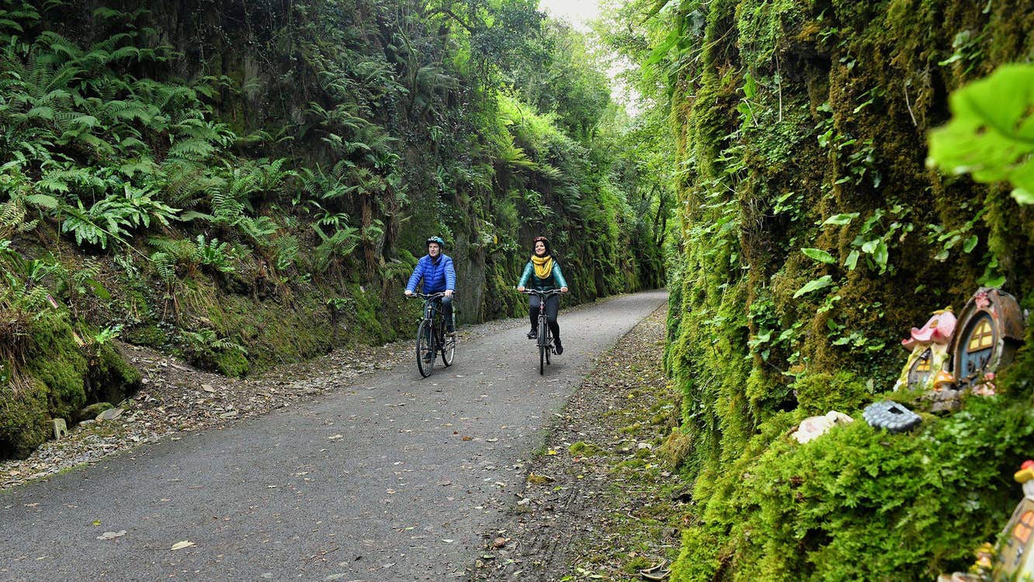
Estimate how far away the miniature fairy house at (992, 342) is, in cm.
191.9
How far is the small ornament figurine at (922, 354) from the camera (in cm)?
224.8
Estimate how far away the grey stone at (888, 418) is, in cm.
203.9
